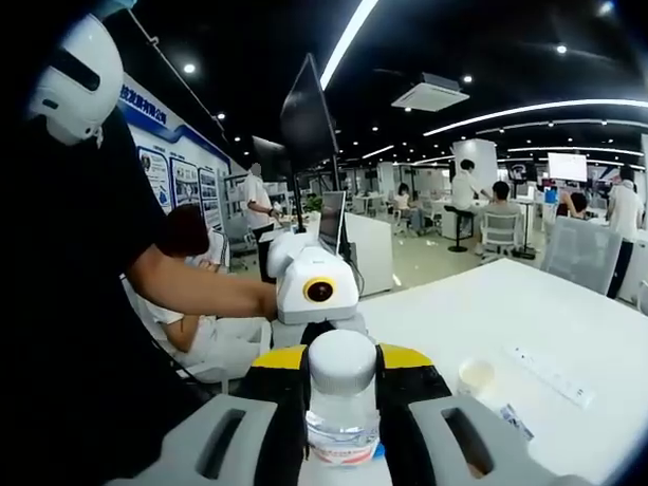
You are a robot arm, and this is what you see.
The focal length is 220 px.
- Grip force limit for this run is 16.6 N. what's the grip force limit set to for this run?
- 16.6 N
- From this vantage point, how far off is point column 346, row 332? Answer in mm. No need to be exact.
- 108 mm
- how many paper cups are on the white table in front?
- just one
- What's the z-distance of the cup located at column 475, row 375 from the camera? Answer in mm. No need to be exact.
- 283 mm
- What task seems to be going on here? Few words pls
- picking up or moving a bottle
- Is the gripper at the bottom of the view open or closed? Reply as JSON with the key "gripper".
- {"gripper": "closed"}
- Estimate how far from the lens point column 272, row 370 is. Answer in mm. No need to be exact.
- 83 mm
